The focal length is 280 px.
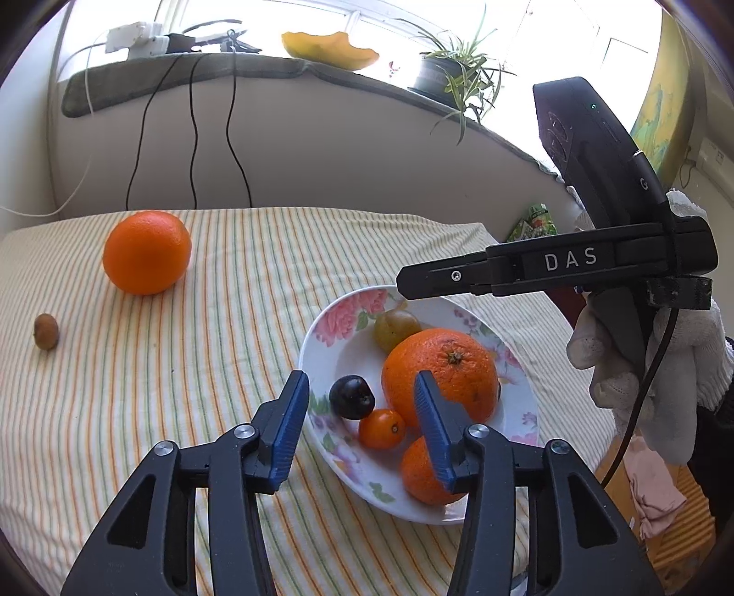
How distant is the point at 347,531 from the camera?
0.379ft

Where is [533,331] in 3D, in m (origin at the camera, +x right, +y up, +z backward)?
(0.217, -0.034, -0.307)

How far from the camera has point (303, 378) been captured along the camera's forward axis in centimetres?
10.8

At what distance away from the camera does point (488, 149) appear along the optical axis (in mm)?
530

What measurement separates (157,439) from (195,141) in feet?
1.33

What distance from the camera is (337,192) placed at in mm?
505

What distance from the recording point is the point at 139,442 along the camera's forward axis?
4.25 inches

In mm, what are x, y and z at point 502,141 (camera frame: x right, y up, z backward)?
(332, 384, -521)

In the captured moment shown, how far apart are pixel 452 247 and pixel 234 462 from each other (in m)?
0.38

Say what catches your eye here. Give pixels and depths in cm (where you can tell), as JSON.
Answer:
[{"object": "green-brown fruit", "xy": [396, 328], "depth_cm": 19.0}, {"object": "floral white plate", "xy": [342, 317], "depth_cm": 19.1}, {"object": "small brown fruit", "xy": [46, 331]}, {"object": "dark plum", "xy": [351, 397], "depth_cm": 13.6}, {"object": "plant pot", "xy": [434, 74], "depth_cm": 41.9}, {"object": "small orange fruit", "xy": [382, 429], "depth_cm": 13.5}]

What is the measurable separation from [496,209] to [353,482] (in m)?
0.77

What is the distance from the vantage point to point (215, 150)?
0.35 metres

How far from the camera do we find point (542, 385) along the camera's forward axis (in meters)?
0.24

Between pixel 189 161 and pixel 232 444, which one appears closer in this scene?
pixel 232 444

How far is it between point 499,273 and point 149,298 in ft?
0.76

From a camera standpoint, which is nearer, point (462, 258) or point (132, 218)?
point (462, 258)

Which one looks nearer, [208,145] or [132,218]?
[132,218]

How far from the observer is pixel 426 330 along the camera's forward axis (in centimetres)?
17.0
